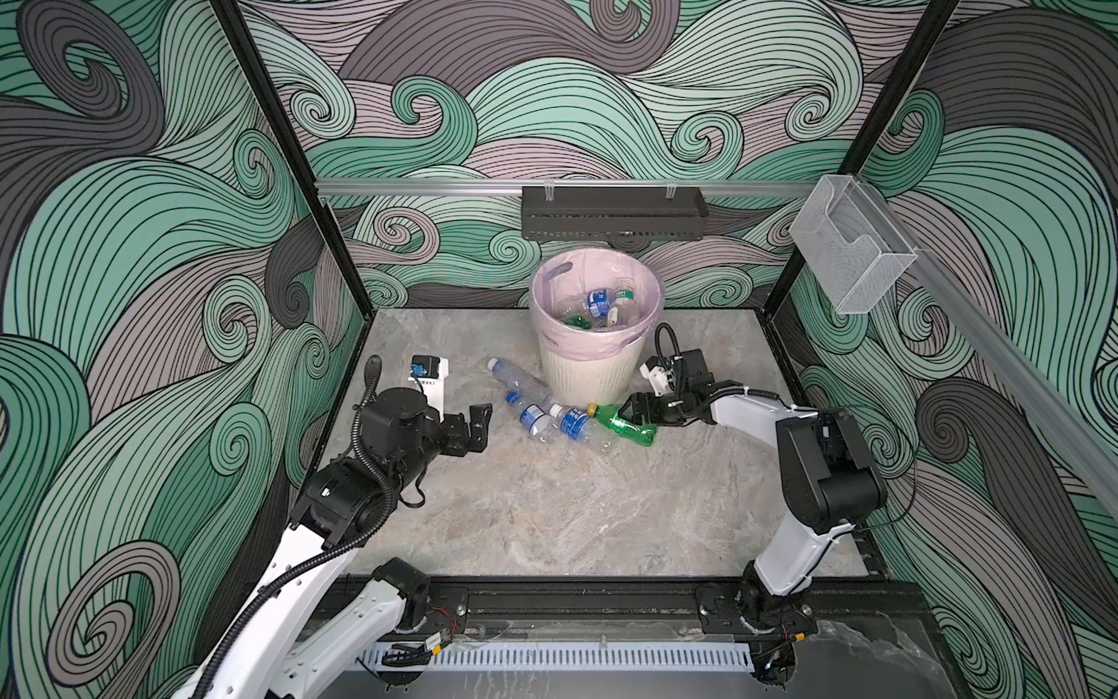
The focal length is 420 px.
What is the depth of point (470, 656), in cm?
71.1
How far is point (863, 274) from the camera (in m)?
0.772
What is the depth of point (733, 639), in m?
0.722
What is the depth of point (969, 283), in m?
0.686
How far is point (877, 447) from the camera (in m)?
0.877
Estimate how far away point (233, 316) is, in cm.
75.7
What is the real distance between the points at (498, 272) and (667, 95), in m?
0.580
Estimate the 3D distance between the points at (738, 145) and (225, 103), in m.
0.988
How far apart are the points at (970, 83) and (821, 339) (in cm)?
54.9
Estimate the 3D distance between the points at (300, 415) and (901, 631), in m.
1.229
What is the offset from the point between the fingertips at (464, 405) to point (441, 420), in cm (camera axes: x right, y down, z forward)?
-1.2, 0.6, -10.4
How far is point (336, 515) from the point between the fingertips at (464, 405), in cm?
28.4
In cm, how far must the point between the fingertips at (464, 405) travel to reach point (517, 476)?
29.5
